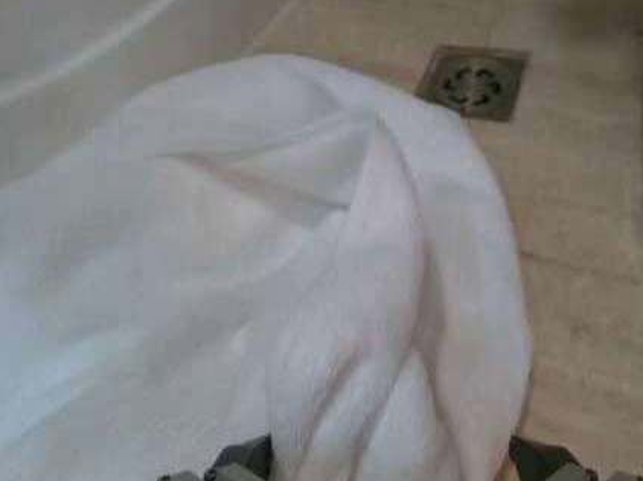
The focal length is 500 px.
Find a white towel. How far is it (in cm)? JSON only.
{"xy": [273, 251], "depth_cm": 33.3}
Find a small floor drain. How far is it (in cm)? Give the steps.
Pixel: (476, 81)
Edges: (422, 77), (519, 87)
Span in pixels = √((519 - 422)² + (87 - 77)²) = 98 px
Actual span ≈ 10.0 cm
Depth = focal length × actual span / span in pixels = 500 × 10.0 / 98 = 51.0 cm
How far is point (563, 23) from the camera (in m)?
0.546
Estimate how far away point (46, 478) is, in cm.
24.5
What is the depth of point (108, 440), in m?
0.251
